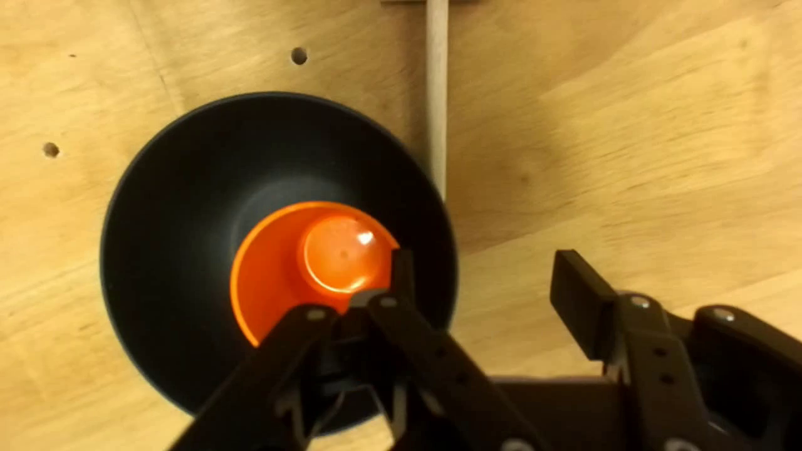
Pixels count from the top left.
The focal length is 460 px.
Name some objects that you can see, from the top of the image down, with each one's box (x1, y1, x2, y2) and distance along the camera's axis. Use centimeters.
- wooden stick: [426, 0, 449, 200], 25.5 cm
- black bowl: [100, 93, 457, 413], 23.4 cm

